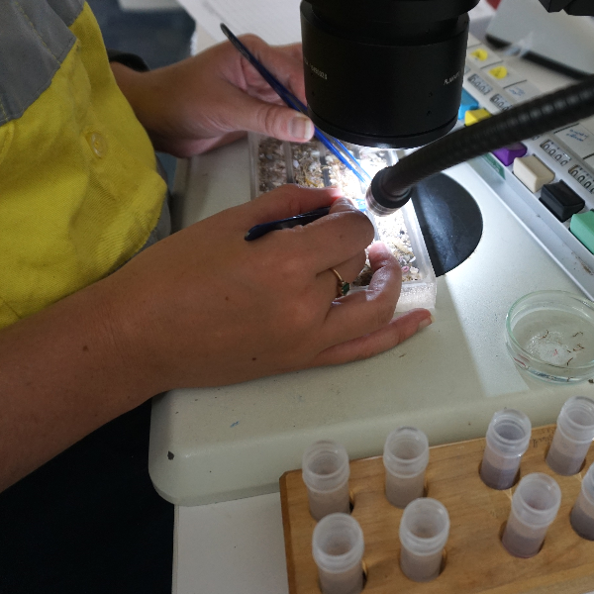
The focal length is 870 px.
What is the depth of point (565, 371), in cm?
32.5
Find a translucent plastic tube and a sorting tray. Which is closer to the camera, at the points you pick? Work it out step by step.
Translucent plastic tube: at (531, 514), depth ≈ 28.6 cm
Sorting tray: at (332, 171), depth ≈ 40.7 cm
Depths: 28.6 < 40.7
Answer: translucent plastic tube
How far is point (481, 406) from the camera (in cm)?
32.4
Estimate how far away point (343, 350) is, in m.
0.337
